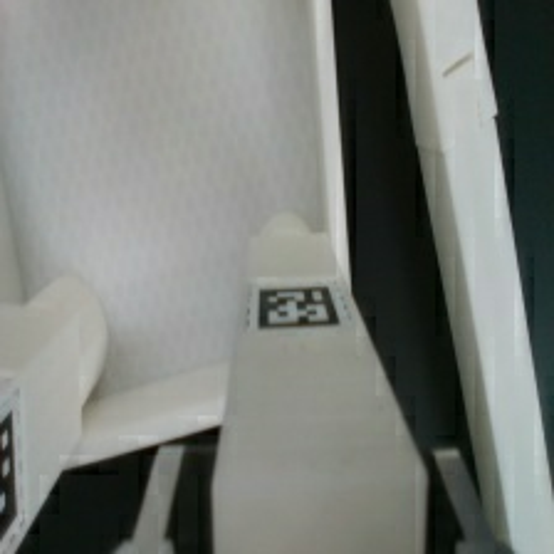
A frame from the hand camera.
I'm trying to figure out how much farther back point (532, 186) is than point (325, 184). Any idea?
0.025 metres
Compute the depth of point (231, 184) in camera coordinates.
0.181 metres
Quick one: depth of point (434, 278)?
0.186 metres
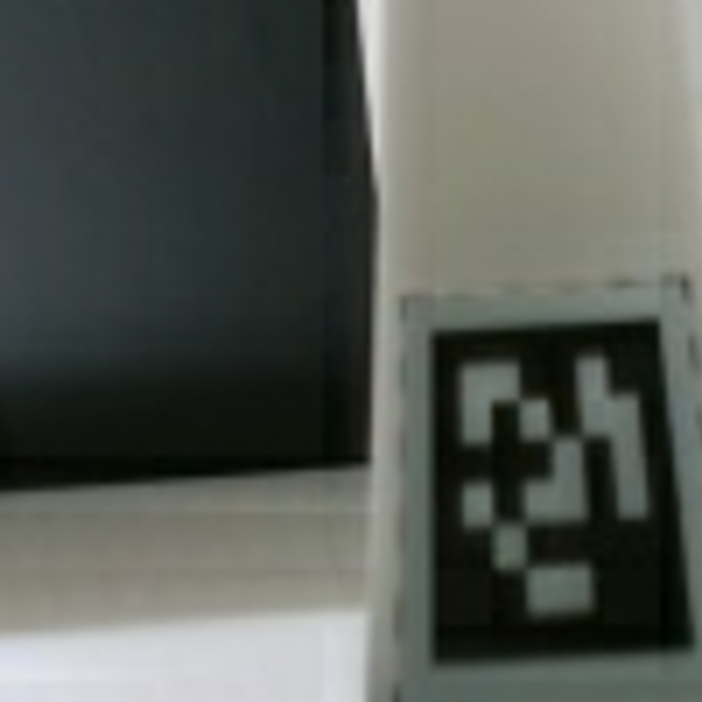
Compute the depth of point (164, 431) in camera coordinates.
0.261 metres
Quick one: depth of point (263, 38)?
0.228 metres
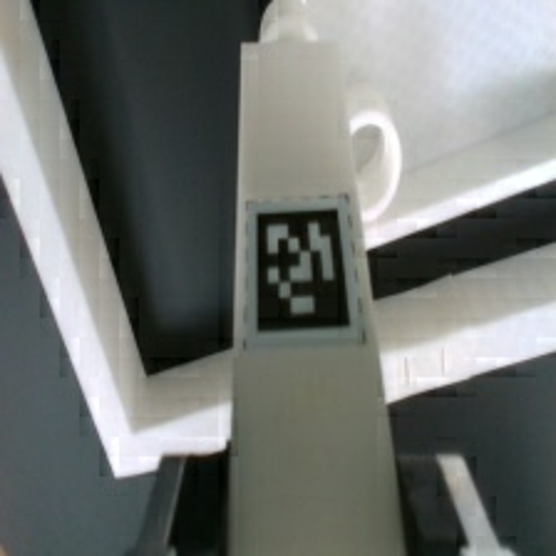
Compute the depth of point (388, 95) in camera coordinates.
0.208 metres
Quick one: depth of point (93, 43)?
0.204 metres
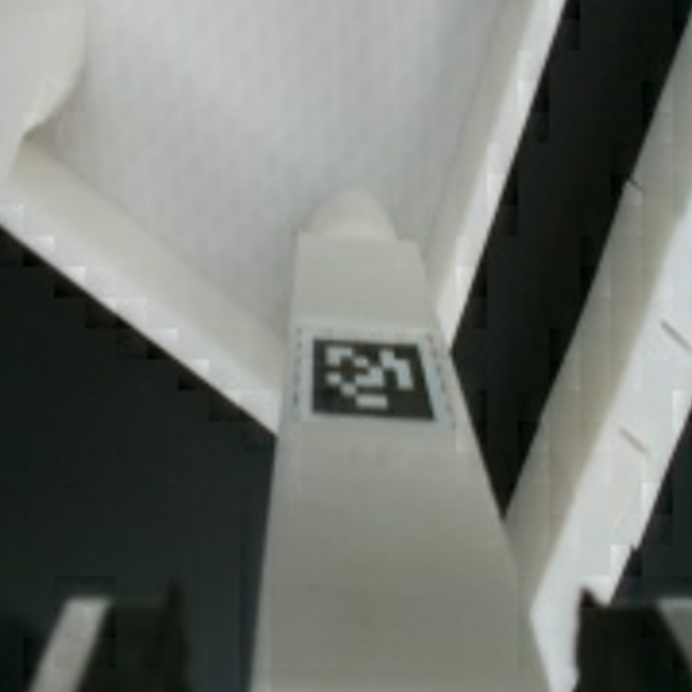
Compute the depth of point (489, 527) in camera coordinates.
0.084 metres
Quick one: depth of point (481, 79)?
0.184 metres
